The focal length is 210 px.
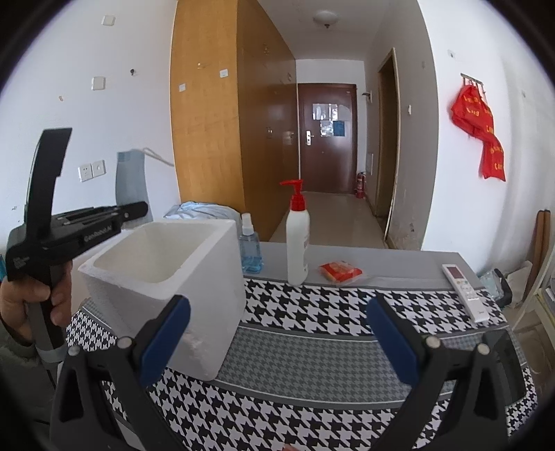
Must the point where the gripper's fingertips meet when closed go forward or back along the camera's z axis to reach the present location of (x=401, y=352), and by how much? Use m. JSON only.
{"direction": "back", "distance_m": 0.061}

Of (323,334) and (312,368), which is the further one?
(323,334)

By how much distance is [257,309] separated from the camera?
1.171ft

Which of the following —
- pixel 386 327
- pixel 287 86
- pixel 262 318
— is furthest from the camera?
pixel 287 86

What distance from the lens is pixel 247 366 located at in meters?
0.252

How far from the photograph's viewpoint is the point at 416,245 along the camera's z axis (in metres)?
1.288

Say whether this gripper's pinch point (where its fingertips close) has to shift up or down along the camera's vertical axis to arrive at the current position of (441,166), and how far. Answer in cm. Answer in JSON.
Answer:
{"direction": "up", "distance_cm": 45.9}

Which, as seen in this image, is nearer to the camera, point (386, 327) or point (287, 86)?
point (386, 327)

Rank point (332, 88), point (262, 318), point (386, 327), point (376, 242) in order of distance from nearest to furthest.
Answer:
point (386, 327), point (262, 318), point (376, 242), point (332, 88)

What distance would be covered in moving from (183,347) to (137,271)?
17.2 cm

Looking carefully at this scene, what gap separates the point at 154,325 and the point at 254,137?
1692mm

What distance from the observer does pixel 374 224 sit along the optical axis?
250.5cm

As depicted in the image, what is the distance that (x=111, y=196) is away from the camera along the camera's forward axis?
96.1 cm

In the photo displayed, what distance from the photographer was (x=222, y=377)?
0.768 feet

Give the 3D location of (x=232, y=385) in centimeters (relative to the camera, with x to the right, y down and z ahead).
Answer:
(-5.9, 19.5, 22.2)

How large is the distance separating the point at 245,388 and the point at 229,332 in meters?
0.087

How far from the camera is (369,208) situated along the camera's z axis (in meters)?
3.006

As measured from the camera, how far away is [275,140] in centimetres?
215.0

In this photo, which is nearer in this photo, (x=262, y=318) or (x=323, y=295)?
(x=262, y=318)

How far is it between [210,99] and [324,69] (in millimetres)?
2817

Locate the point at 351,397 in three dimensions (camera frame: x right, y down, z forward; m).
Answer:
(0.091, 0.201, 0.197)

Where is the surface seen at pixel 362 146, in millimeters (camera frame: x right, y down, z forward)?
(1468, -1563, 3276)

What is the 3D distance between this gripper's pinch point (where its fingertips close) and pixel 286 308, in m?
0.244

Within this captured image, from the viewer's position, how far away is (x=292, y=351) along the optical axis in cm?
27.3

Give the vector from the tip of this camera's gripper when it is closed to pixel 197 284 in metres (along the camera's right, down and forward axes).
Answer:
(-0.082, 0.012, 0.070)

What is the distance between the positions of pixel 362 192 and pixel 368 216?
887mm

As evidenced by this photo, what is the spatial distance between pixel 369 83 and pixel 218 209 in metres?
3.024
